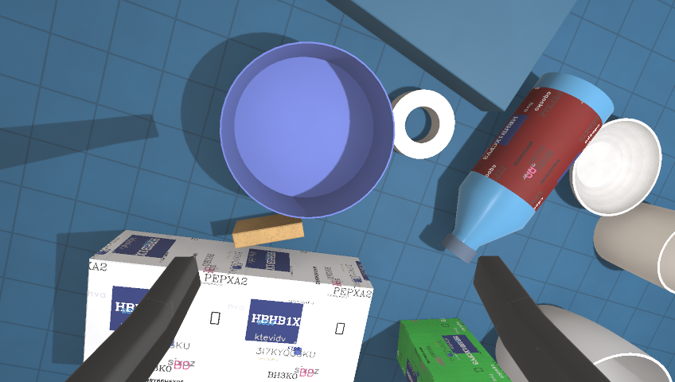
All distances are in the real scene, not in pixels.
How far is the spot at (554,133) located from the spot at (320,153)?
approximately 7.6 inches
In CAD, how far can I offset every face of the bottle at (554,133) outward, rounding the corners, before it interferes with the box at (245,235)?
approximately 5.0 inches
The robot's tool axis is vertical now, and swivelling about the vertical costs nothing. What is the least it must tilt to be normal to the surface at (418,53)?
approximately 89°
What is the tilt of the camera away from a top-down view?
approximately 15°
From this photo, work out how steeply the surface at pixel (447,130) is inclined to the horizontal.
approximately 0°
